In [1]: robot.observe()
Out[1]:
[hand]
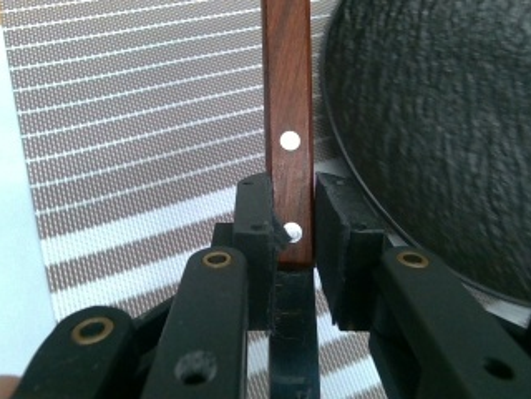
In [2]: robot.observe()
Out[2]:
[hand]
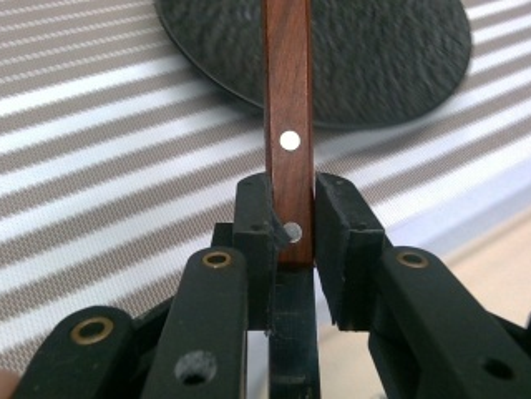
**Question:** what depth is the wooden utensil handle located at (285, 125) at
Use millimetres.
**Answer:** Approximately 95 millimetres.

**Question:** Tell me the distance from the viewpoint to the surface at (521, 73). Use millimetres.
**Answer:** Depth: 272 millimetres.

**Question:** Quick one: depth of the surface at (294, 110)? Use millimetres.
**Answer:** Roughly 96 millimetres.

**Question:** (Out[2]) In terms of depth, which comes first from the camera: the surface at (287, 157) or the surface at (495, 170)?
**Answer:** The closer one is the surface at (287, 157).

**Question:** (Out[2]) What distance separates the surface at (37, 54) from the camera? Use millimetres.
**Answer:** That's 201 millimetres.

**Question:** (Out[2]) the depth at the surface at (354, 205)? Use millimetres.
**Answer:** It's roughly 85 millimetres from the lens.

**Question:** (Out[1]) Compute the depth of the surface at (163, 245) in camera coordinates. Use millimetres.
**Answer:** Somewhere near 156 millimetres.

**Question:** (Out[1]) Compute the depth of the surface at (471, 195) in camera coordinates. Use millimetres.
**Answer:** 177 millimetres, roughly.

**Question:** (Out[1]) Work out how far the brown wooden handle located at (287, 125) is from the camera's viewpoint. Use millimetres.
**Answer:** I'd say 96 millimetres.

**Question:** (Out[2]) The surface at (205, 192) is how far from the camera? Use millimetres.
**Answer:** Looks like 184 millimetres.

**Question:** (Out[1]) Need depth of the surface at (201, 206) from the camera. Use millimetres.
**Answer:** Roughly 165 millimetres.

